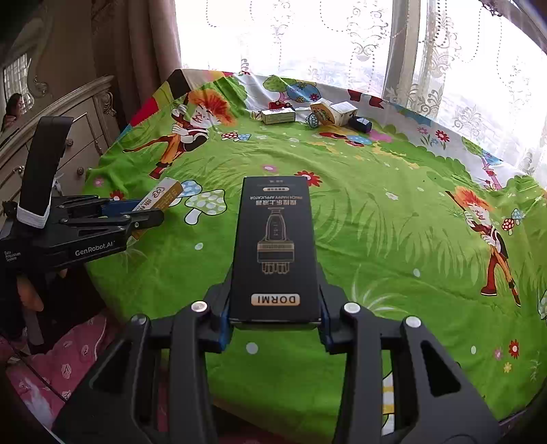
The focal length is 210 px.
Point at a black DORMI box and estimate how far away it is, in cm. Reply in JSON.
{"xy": [274, 289], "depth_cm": 8.3}
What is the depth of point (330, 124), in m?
0.44
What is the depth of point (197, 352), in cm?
5.4
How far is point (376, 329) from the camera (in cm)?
6.2
